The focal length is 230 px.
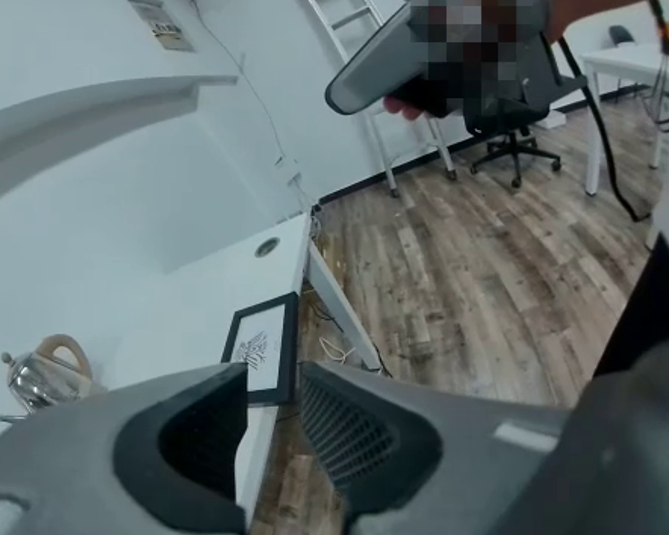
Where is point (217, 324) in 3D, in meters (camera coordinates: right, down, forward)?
(-0.189, 0.097, 0.336)

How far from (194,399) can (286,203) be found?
1.86m

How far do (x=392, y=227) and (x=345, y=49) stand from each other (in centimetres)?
148.4

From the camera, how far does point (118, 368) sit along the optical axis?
13.54 inches

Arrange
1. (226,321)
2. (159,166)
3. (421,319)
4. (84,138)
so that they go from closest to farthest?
(226,321)
(84,138)
(159,166)
(421,319)

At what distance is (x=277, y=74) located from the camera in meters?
1.49

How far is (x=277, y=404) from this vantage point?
0.20 metres

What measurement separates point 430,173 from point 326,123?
1.02 m

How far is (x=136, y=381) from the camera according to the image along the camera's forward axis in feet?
0.96

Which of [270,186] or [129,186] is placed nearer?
[129,186]

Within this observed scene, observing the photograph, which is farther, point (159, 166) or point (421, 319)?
point (421, 319)

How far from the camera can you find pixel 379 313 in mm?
1151

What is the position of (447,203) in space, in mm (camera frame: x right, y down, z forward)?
(801, -435, 1551)

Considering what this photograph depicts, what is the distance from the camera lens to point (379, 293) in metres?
1.24

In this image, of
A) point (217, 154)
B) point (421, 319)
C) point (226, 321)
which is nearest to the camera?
point (226, 321)

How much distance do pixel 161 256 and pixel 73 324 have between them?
387mm

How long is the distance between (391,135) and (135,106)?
1.91 meters

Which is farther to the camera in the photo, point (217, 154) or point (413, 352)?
point (217, 154)

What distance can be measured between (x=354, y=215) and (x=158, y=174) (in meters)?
1.52

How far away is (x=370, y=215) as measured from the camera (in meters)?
1.86

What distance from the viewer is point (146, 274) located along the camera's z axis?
0.59 m

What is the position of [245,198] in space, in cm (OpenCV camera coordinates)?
(-55.6, -44.7, 134.1)

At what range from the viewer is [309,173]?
81.35 inches
